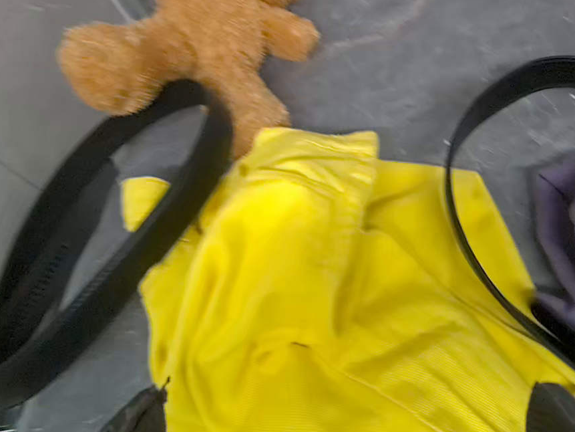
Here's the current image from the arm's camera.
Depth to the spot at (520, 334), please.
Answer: 11.5 in
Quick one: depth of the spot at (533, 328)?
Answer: 11.2 in
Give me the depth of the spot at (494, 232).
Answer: 13.1 in
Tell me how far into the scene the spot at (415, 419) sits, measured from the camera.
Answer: 9.4 in
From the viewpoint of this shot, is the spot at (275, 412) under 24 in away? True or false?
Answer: true
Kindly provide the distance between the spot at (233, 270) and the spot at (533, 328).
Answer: 7.8 in
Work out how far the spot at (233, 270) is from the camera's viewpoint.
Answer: 11.1 in
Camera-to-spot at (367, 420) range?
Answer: 9.8 in
